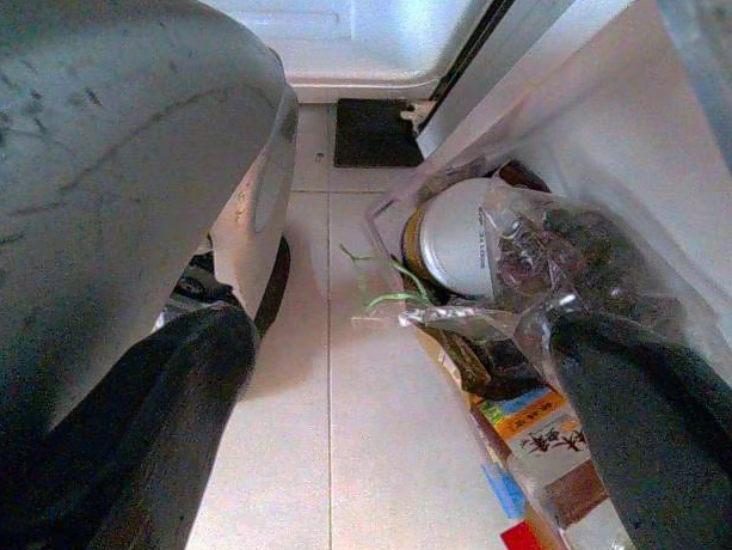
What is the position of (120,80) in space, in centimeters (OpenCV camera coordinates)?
(-4.5, -3.5, 8.8)

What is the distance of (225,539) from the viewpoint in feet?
1.724

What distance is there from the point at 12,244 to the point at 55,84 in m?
0.026

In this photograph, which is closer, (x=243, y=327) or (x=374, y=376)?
(x=243, y=327)

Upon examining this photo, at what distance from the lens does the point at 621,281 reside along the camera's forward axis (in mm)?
262

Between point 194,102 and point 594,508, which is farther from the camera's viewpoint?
point 594,508

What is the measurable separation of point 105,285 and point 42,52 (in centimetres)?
3.7

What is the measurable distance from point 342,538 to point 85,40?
55.1 cm

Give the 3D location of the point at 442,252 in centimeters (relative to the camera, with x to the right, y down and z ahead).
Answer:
(5.5, -1.6, 34.6)

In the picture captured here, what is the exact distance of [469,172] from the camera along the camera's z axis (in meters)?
0.379

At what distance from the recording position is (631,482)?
7.9 centimetres

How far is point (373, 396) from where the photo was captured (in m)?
0.562

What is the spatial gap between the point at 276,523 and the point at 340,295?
261 millimetres

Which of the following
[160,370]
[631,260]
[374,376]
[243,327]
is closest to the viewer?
[160,370]

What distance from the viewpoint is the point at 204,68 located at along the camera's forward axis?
118 millimetres

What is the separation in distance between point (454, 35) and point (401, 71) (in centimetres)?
8.7

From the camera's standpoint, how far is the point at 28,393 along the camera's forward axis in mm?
69

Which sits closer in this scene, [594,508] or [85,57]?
[85,57]

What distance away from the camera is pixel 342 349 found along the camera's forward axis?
57.6cm

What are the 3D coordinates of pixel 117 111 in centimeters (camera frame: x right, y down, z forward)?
(-4.4, -2.9, 8.5)

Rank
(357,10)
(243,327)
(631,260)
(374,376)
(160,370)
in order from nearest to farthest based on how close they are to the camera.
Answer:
(160,370)
(243,327)
(631,260)
(357,10)
(374,376)

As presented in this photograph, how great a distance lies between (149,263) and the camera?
9.9 cm

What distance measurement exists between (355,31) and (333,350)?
34.2cm
